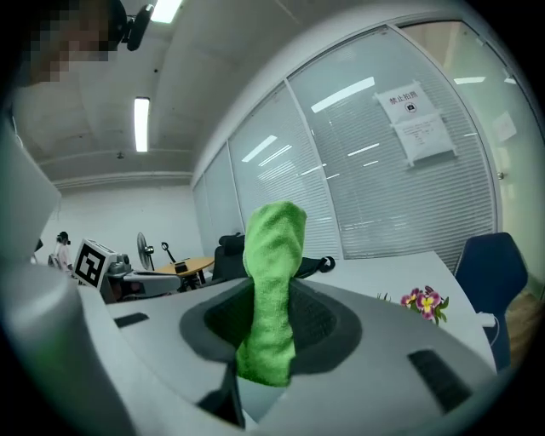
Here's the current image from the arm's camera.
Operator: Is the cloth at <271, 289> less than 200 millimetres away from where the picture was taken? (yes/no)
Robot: yes
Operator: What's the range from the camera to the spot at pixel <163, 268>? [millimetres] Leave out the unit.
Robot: 1540
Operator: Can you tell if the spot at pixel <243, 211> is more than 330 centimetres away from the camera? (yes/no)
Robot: no
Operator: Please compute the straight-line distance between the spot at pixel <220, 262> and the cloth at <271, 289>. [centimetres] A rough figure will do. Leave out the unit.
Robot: 142
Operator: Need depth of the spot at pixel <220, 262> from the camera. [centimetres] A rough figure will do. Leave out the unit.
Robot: 131
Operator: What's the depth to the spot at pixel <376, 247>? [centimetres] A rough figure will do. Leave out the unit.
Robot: 66
